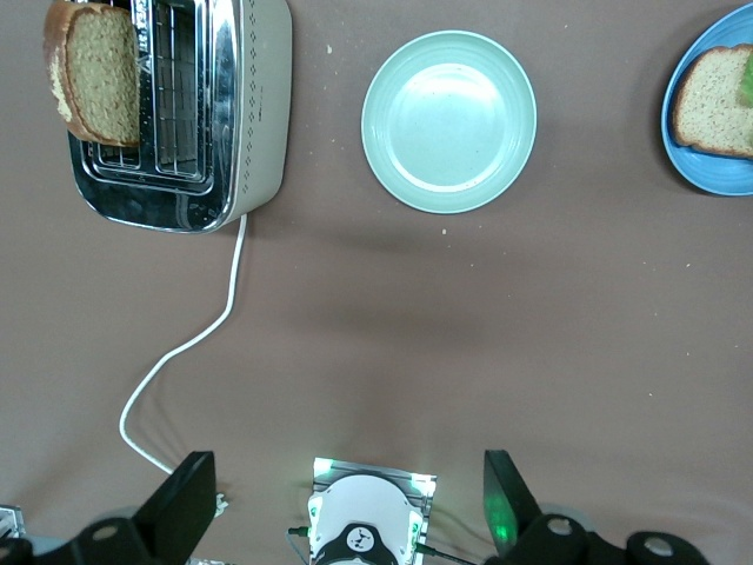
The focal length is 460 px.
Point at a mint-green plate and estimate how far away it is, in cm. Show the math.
Pixel: (448, 120)
Edge pixels: (448, 31), (448, 213)
Span in the image = 213 - 31 = 182 px
True span ≈ 19.9 cm
Depth = focal length * true span / span in the image = 460 * 19.9 / 182 = 50.3 cm
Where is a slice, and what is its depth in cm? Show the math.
Pixel: (90, 38)
Edge pixels: (48, 73), (137, 73)
Span in the image = 137 - 48 = 89 px
True span ≈ 6.7 cm
Depth = focal length * true span / span in the image = 460 * 6.7 / 89 = 34.6 cm
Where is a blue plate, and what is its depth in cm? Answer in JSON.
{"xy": [720, 175], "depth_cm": 52.7}
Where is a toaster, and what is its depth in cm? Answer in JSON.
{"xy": [205, 165], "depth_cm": 39.7}
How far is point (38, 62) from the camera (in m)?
0.550
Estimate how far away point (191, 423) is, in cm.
71.9
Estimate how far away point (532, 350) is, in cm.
63.1
